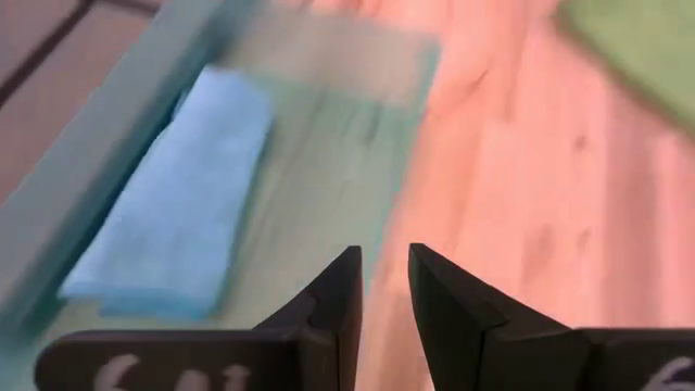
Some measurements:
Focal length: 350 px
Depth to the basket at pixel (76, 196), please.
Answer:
Approx. 20.4cm.
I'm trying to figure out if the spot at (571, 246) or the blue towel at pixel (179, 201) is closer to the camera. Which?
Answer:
The blue towel at pixel (179, 201).
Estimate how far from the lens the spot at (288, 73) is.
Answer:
Approx. 29.0cm.
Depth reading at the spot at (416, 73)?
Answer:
Approx. 29.0cm.
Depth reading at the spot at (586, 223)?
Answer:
Approx. 23.4cm.
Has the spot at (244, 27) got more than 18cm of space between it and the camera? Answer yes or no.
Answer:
Yes.
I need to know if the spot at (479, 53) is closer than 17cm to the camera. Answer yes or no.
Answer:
No.
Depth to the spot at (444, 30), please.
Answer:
Approx. 31.0cm.
